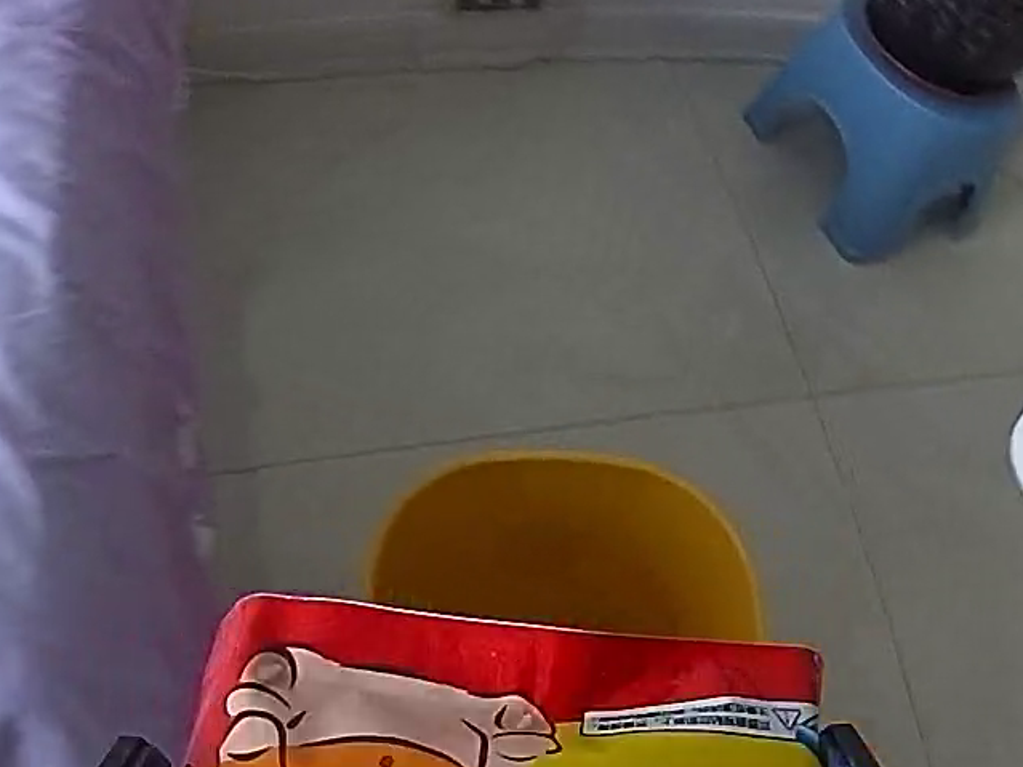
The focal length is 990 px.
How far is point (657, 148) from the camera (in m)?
1.14
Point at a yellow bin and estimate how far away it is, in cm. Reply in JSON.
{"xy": [620, 545], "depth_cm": 59.7}
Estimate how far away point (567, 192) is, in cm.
109.2
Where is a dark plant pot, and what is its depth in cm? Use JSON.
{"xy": [967, 10], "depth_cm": 80.9}
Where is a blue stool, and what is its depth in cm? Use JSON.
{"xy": [922, 148], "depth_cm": 96.0}
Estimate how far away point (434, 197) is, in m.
1.07
